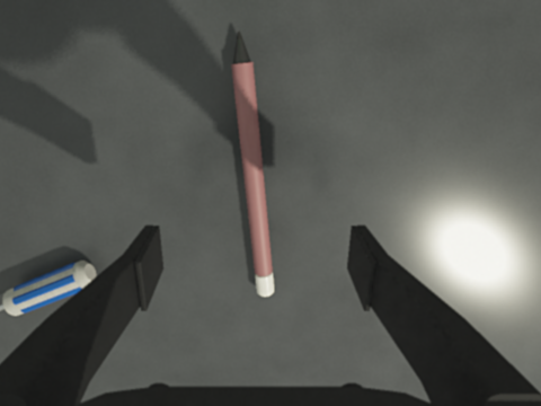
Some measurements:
how far away is the screwdriver at x=40, y=291 from the camera in this shot
(in cm) Around 20 cm.
i need the depth for the pen at x=253, y=166
(in cm) Around 19 cm.
What's the distance from my viewpoint to the spot at pixel x=248, y=205? (in cm) Around 20 cm.
